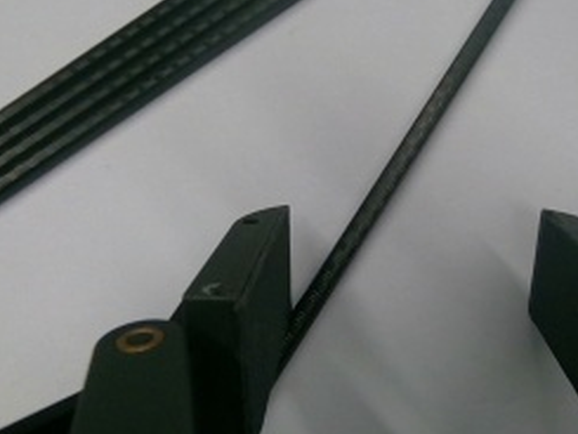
The scene depth at the single black rod at pixel (418,149) is 0.121 m.
The point at (506,173) has a depth from the camera of 0.116 m.
In this photo, of the point at (192,95) and the point at (392,281), the more distant one is the point at (192,95).
The range from the camera to the point at (281,246) is 0.090 m.
The point at (461,220) has a depth from the camera of 0.114 m.
Seen from the camera, the point at (569,34) lies at a depth of 0.127 m.
The camera sees the point at (62,43) at a depth of 0.144 m.
